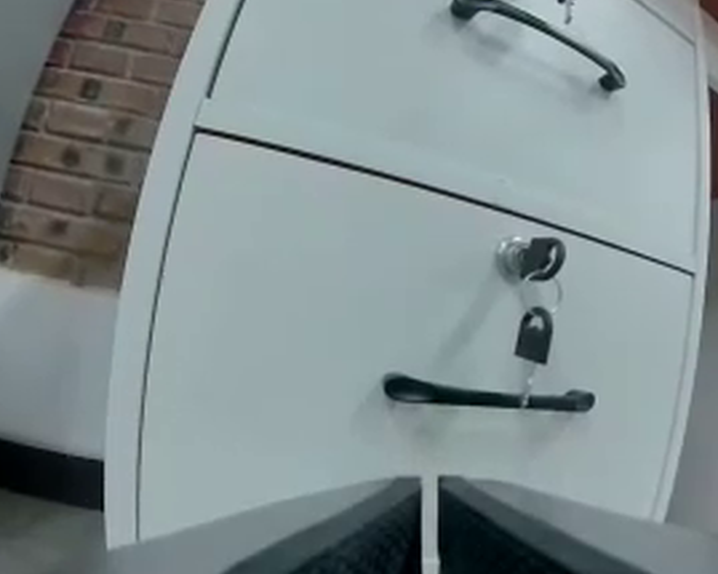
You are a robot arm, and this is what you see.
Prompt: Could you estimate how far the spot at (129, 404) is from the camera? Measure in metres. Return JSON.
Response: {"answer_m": 0.139}

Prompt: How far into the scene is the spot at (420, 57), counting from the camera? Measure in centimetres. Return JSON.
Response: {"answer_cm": 16.6}

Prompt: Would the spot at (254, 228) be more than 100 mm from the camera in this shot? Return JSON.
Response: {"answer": true}

